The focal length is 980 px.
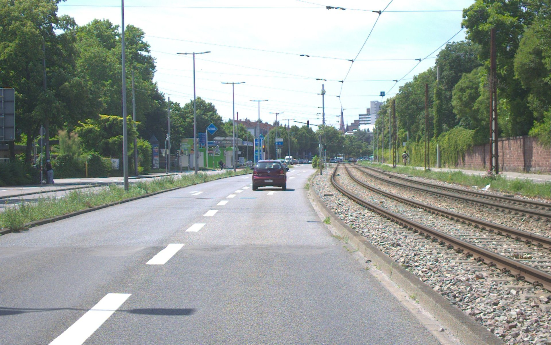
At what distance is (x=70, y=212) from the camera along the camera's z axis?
25.3 metres

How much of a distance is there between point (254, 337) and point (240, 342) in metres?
0.21

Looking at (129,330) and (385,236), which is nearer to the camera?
(129,330)

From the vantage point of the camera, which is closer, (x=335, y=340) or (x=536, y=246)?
(x=335, y=340)

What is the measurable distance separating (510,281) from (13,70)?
64.8 meters

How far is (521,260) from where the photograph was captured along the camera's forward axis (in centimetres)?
1368

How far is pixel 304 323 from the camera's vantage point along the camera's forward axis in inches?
366

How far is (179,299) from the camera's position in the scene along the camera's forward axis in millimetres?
10891

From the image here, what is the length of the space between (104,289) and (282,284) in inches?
85.6

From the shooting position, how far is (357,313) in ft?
32.5

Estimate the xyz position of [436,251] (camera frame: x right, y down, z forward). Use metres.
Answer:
(2.46, 1.23, 14.82)

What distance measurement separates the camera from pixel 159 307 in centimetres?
1025

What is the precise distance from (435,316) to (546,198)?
2369 centimetres

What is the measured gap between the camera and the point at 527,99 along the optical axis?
208 feet

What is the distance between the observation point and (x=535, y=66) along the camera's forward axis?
180 feet

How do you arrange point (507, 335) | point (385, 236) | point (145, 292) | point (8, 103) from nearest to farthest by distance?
point (507, 335) → point (145, 292) → point (385, 236) → point (8, 103)

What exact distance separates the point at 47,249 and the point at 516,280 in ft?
28.9

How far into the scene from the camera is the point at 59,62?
74683 mm

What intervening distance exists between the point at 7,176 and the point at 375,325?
56.3 metres

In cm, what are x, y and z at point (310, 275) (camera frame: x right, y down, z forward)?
(49, 143, 1323)

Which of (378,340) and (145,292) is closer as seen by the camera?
(378,340)

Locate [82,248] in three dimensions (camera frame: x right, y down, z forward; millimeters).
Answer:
(-3298, 1362, 16940)

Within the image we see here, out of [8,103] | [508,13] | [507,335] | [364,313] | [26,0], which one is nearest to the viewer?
[507,335]
